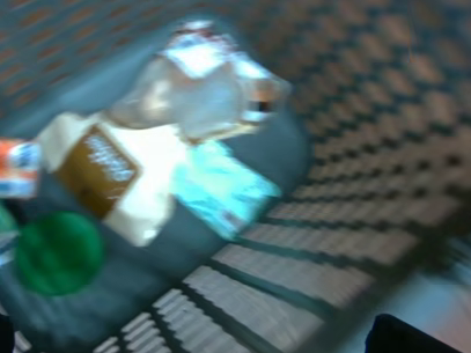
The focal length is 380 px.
- What's the spacing between the jaw tips and the teal pack at pixel (x=222, y=190)? [cm]
- 28.7 cm
